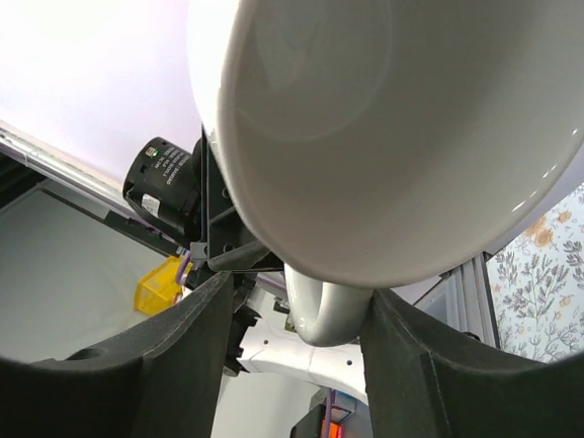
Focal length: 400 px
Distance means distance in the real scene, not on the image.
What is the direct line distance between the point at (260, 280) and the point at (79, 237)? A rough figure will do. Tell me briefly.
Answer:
2.65m or so.
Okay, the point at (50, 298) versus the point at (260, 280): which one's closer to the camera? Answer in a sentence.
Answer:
That's the point at (260, 280).
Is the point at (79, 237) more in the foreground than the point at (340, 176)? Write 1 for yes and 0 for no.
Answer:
0
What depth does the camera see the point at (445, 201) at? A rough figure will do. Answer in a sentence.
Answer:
I'd estimate 0.11m.
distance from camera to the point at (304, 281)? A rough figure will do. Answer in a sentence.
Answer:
It's roughly 0.12m from the lens.
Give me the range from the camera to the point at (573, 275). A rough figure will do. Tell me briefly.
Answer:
Roughly 0.47m from the viewpoint.
